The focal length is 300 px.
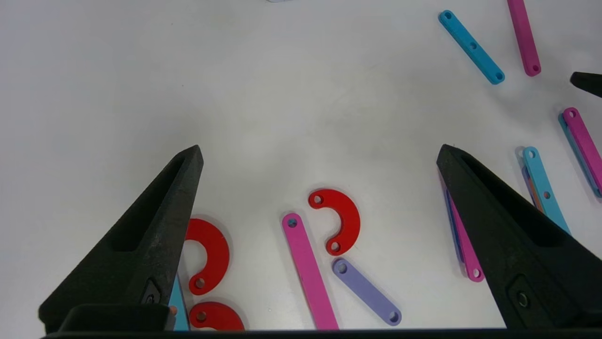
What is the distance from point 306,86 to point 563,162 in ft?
1.112

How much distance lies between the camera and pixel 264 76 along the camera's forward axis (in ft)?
1.102

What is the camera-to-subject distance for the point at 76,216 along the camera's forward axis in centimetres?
27.8

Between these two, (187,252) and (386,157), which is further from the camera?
(386,157)

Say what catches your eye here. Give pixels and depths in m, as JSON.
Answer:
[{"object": "short purple strip", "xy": [367, 291], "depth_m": 0.303}]

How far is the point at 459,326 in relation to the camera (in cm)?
31.6

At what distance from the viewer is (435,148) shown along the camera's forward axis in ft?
1.160

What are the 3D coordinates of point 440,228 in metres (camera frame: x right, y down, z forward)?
(0.158, 0.068, 0.334)

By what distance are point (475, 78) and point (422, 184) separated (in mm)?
163

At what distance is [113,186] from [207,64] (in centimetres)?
15.7

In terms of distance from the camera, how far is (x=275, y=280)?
0.966 feet

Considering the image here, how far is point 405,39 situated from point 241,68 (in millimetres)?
209

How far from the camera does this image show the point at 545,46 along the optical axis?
1.358 ft

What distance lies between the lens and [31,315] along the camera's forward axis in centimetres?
25.8

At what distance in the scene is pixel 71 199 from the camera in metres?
0.280

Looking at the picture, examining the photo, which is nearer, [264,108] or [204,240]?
[204,240]

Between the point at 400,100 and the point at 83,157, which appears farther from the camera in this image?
the point at 400,100

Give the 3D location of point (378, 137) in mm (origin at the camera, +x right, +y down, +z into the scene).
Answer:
(91, -33, 343)
